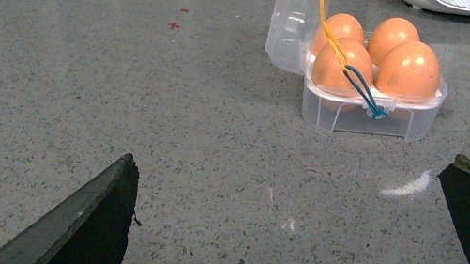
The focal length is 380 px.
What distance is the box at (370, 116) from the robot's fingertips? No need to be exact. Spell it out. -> seventeen centimetres
